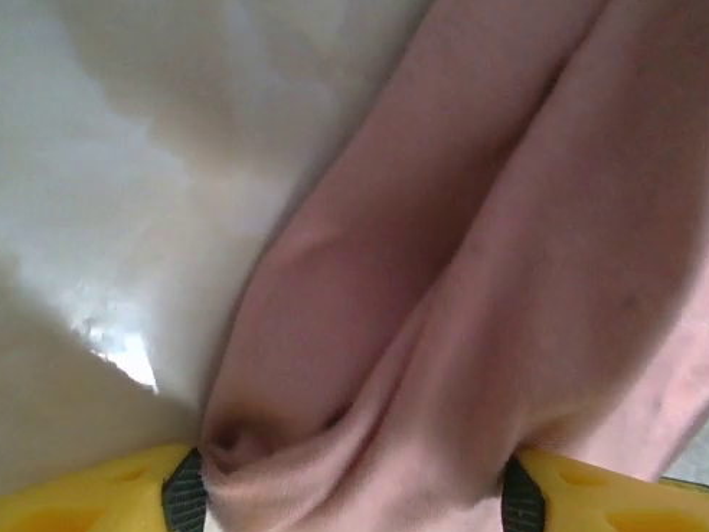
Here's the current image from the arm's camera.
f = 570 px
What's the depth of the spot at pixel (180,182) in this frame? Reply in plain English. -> It's about 7.1 centimeters away.
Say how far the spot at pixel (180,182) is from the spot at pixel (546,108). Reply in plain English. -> Around 5.6 centimeters.
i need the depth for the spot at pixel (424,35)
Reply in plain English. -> Its depth is about 7.9 centimeters.
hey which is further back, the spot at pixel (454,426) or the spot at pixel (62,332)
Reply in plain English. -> the spot at pixel (454,426)
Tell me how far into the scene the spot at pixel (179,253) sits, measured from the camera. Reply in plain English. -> Roughly 7.5 centimeters.
